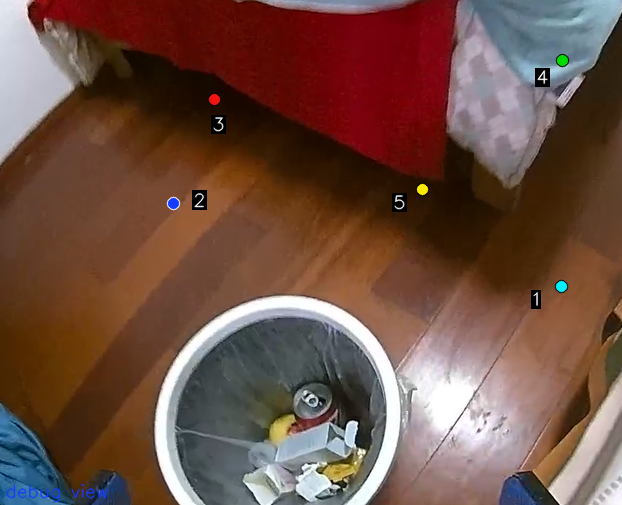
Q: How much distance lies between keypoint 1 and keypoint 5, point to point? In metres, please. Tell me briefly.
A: Close to 0.330 m.
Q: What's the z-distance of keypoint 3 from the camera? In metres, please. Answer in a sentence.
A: I'd estimate 1.236 m.
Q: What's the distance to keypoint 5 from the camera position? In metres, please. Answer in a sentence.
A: It's roughly 0.877 m from the lens.
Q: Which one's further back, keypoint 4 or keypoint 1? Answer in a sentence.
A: Keypoint 1 is farther.
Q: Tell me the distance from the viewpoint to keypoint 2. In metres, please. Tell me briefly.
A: 1.026 m.
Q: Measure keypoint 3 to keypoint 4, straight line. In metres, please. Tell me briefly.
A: Best guess: 1.014 m.
